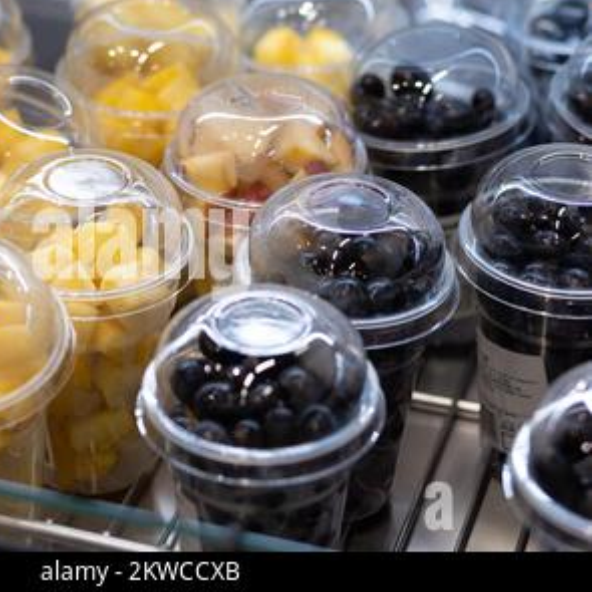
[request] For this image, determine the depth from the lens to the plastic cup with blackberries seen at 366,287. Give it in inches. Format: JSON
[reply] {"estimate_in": 38.9}
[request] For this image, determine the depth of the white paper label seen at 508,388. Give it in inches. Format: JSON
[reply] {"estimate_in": 40.2}
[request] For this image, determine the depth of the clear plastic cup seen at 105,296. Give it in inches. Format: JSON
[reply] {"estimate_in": 39.4}
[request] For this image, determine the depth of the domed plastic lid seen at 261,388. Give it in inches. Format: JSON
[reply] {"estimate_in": 36.2}
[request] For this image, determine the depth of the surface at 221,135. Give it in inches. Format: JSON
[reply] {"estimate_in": 43.5}
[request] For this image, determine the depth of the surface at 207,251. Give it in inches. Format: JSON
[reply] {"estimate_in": 42.4}
